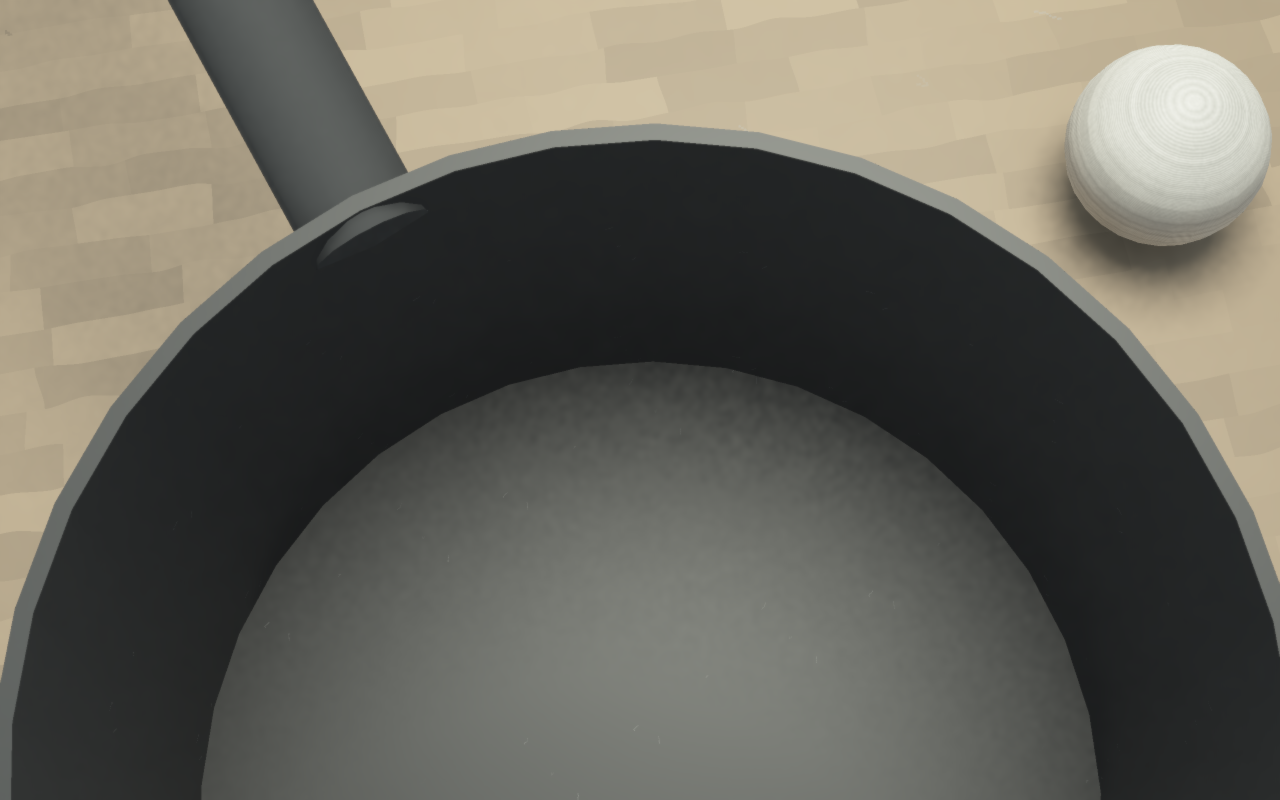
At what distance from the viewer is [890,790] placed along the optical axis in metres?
0.385

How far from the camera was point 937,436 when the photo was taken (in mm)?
391

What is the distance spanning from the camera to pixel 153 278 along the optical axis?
1.389ft

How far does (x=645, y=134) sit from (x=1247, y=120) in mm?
152

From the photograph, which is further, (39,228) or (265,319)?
(39,228)

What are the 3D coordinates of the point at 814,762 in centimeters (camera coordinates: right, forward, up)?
(3.7, 38.7, -7.6)

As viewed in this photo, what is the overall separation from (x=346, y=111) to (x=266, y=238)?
0.406ft

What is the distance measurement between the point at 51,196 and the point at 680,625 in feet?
0.582

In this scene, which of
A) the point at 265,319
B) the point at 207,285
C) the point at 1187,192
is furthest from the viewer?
the point at 207,285

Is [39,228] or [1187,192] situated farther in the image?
[39,228]

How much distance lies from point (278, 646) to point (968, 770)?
0.148 m

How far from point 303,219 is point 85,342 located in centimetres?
13.2

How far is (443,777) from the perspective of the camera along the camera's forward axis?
1.269 feet

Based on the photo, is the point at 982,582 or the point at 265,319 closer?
the point at 265,319

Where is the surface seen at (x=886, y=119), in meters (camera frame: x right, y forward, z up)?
(0.058, 0.434, 0.066)

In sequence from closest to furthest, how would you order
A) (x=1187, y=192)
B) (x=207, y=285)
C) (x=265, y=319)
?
(x=265, y=319) → (x=1187, y=192) → (x=207, y=285)

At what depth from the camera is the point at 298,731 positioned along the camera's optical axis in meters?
0.390

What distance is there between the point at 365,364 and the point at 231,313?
5.9cm

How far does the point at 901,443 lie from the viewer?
40.7 cm

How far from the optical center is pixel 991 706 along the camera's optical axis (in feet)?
1.281

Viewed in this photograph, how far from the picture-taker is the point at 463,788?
38.6 cm

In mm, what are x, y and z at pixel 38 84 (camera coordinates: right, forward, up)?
(-143, 437, 75)

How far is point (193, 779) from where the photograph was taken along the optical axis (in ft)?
1.247
